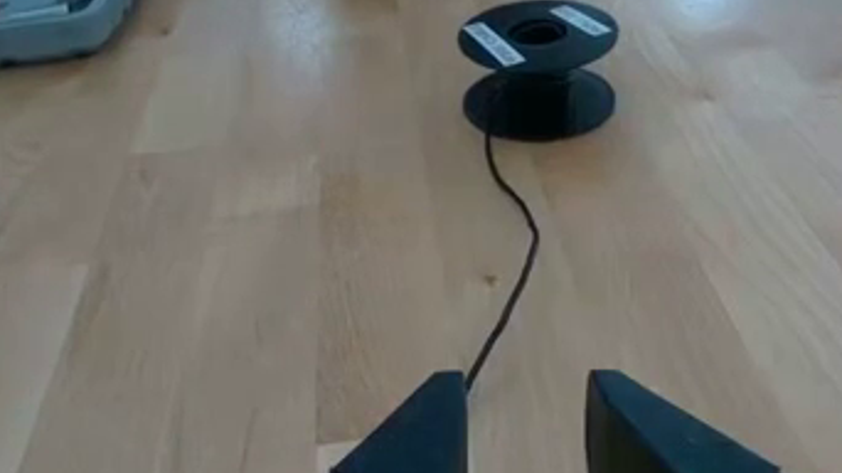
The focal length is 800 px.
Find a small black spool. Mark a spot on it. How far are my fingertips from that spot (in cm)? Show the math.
Where the fingertips would meet: pixel (529, 399), depth ≈ 10.9 cm
Small black spool: pixel (537, 102), depth ≈ 35.8 cm
Ahead = object depth − fingertip depth = 35.8 − 10.9 = 24.9 cm
Right of the fingertips ≈ 2.8 cm
Down from the fingertips ≈ -9.1 cm
Straight-line distance = √(ahead² + right² + down²) = √(24.9² + 2.8² + (-9.1)²) = 26.7 cm
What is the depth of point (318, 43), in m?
0.434
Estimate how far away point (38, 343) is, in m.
0.273
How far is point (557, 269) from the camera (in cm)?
28.2
